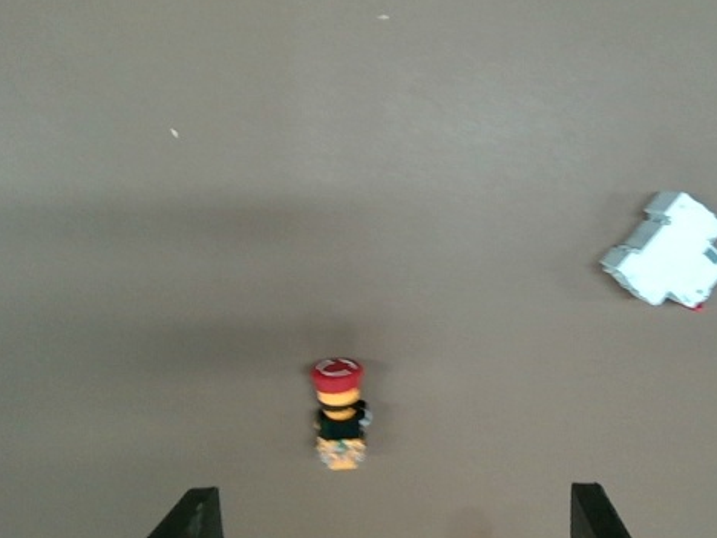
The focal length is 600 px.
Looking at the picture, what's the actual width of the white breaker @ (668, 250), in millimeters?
71
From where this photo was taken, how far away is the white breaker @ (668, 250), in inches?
16.9
